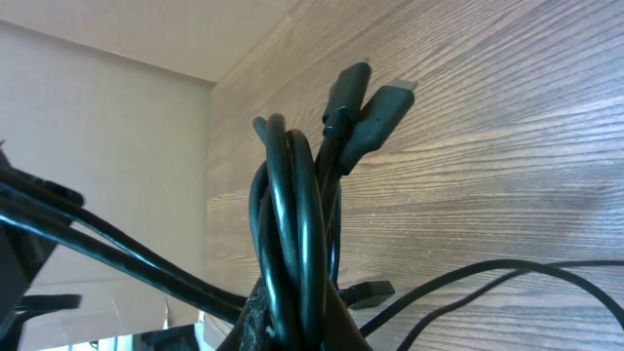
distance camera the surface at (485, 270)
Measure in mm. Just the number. 324
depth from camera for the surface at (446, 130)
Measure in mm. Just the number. 369
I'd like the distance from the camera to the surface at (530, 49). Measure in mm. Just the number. 306
